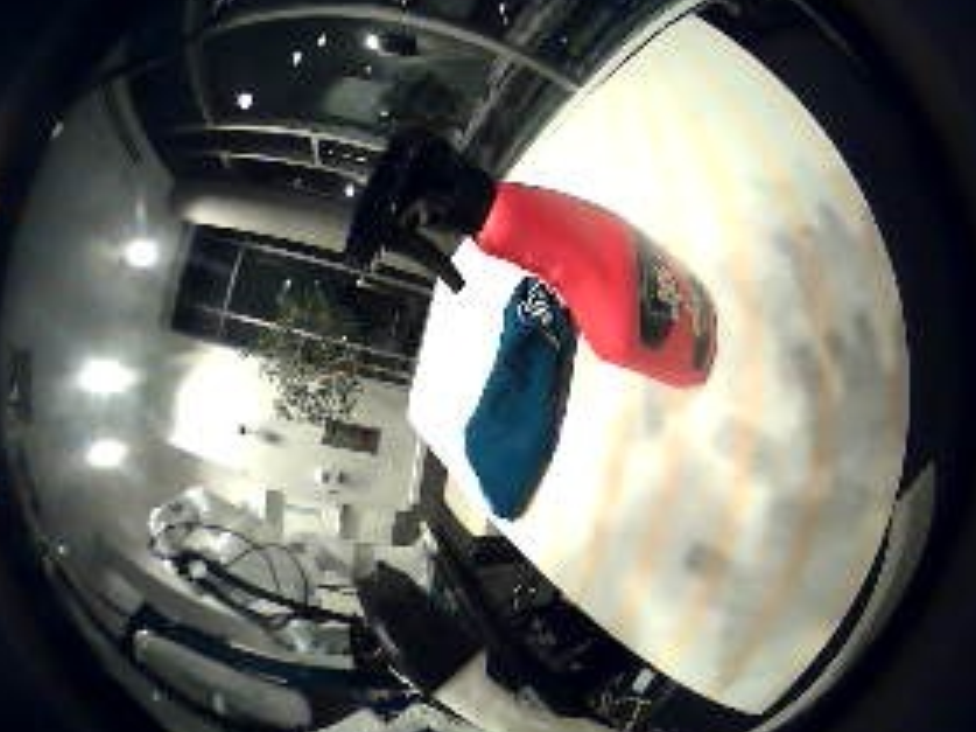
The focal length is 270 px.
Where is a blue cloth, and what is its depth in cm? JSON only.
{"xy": [519, 422], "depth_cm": 34.8}
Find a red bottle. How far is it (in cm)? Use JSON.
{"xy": [610, 281], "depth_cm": 13.7}
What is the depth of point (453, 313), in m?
1.025
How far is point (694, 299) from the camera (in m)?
0.167
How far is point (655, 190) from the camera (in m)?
0.274
